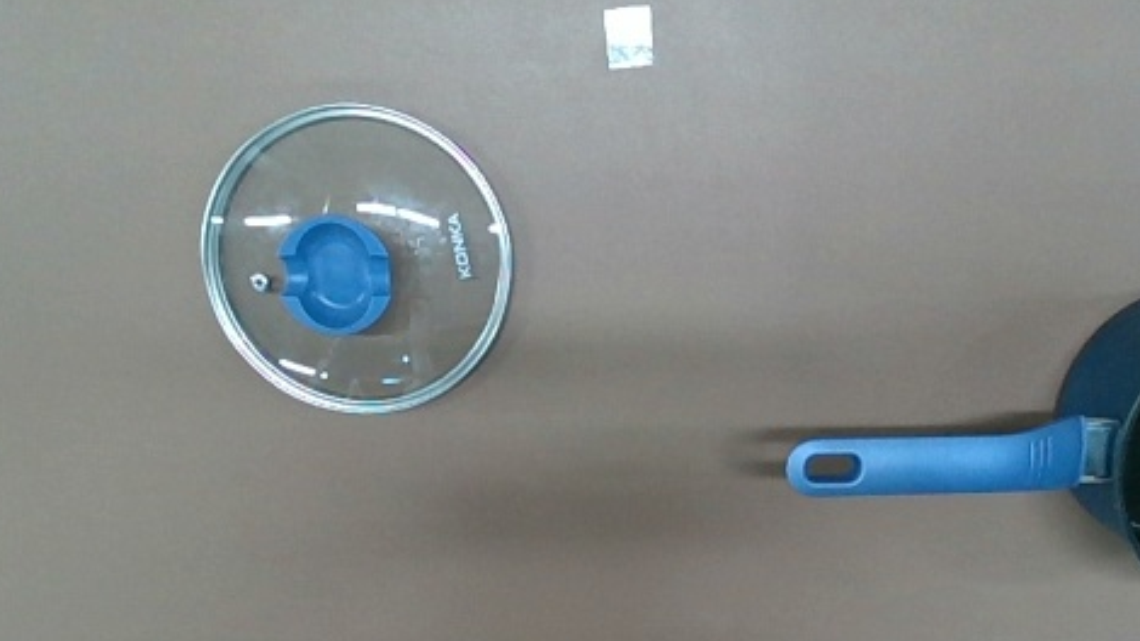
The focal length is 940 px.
What's the actual width across the blue knob at <338, 292>? Answer in centimetres. Number only.
=> 5.2
Range to the blue knob at <338, 292>? Answer in centimetres. Number only.
=> 48.2
